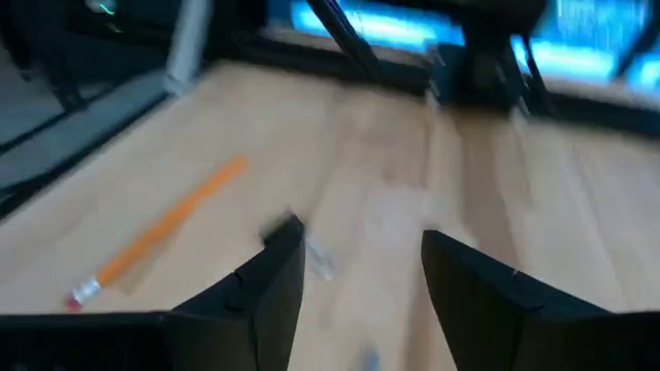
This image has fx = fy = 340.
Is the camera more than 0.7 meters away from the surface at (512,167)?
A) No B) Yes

A)

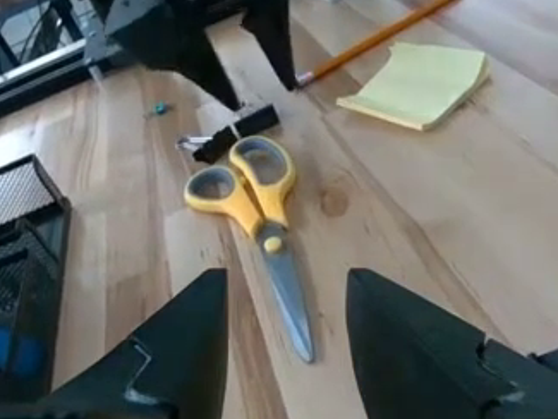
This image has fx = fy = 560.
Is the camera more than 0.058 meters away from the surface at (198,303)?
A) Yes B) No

A)

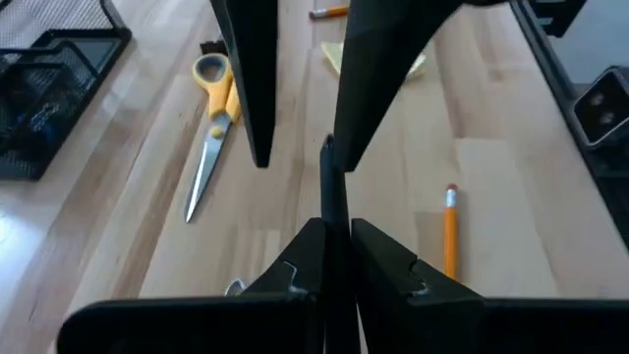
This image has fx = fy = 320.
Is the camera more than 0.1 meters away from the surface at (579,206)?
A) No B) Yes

B)

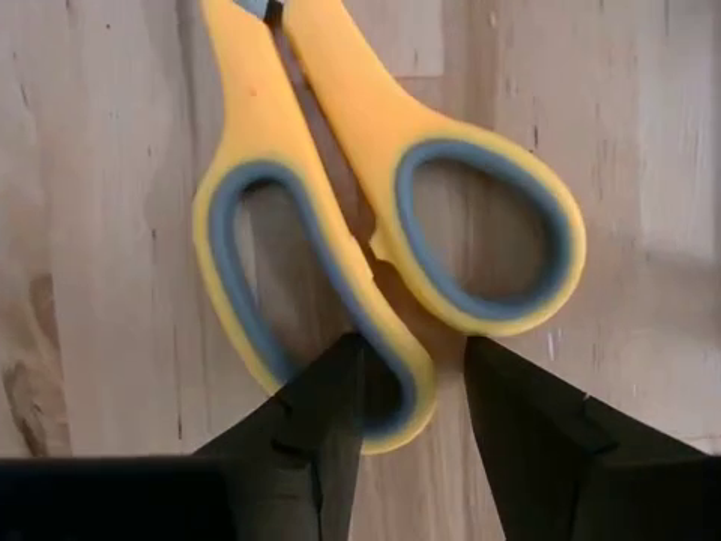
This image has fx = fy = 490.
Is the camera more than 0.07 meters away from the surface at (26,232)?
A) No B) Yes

B)

